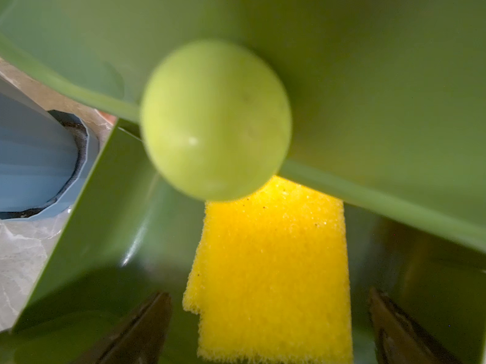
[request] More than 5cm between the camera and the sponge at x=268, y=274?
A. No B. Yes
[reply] B.
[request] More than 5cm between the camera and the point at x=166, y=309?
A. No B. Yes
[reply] B.
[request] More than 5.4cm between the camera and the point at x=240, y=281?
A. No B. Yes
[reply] B.
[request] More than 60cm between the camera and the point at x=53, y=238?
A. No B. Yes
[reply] A.
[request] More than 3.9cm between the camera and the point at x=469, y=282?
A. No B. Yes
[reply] B.
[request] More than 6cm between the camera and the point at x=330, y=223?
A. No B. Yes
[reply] B.
